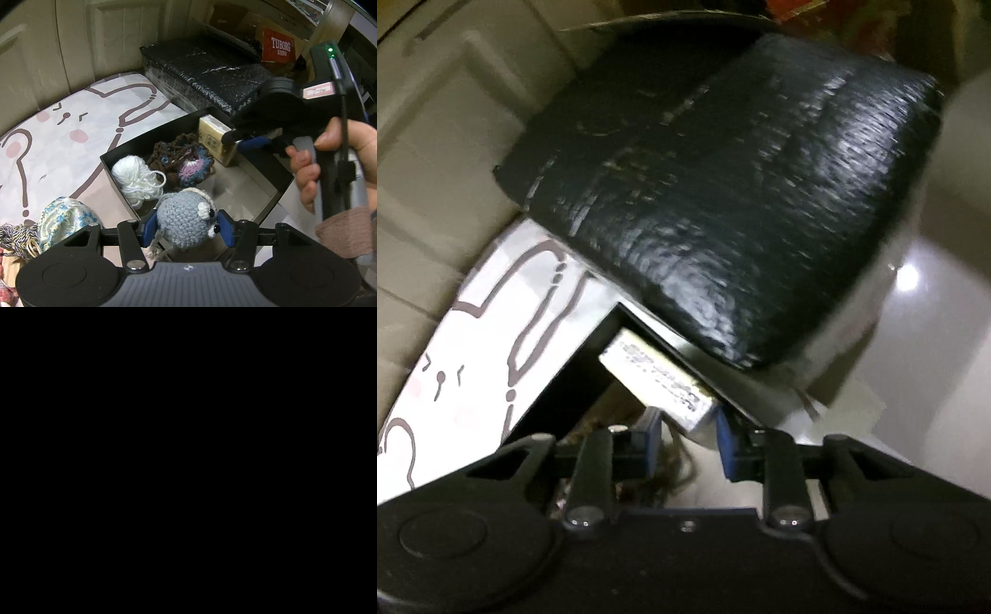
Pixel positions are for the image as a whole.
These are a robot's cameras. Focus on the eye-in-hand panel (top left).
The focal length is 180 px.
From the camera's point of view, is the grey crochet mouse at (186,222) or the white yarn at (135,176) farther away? the white yarn
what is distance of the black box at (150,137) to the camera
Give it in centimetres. approximately 23.0 cm
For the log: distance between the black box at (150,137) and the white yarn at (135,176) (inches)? approximately 2.4 in
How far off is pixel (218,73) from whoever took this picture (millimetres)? approximately 315 mm
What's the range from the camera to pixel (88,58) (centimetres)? approximately 29.7 cm
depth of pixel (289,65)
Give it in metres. approximately 0.489 m
